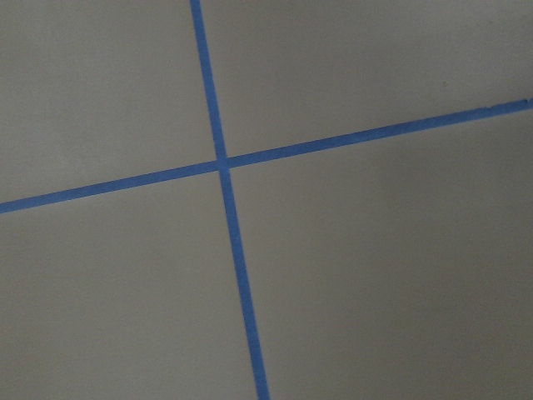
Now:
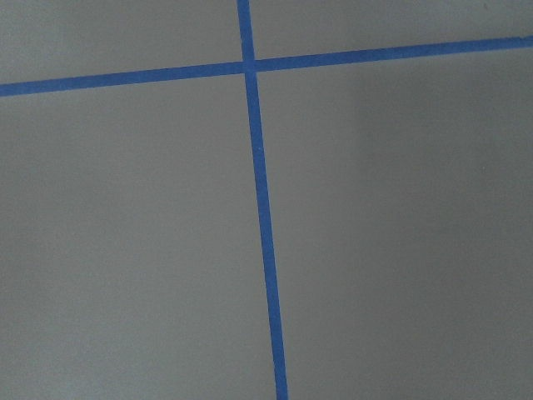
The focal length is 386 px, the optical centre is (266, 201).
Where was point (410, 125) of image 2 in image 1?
[432, 171]
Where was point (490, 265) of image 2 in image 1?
out of view
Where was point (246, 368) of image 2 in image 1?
out of view
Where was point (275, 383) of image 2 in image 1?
out of view
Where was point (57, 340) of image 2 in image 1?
out of view
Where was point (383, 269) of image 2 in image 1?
[425, 324]
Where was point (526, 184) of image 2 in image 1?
out of view
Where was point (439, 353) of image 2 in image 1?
out of view
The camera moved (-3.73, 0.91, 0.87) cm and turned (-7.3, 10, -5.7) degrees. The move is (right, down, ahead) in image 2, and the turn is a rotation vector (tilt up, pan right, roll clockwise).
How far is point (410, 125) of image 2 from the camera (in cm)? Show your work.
Match in image 1: (432, 171)
Lens distortion: small
Without the rotation = (432, 171) rotated by (7.3, -10, 5.7) degrees = (363, 137)
Parallax in x = 363 - 410 = -47 px
Pixels from centre = 363 - 266 = 97 px
Depth = (focal length * move right - pixels from centre * move ahead) / parallax = (386 * (-3.73) - 97 * 0.87) / (-47) = (-1439.78 - 84.39) / (-47) = -1524.17 / (-47) = 32.4 cm
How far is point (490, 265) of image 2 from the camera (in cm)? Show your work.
Match in image 1: out of view, so can't triangulate
Estimated depth ~ 34.0 cm
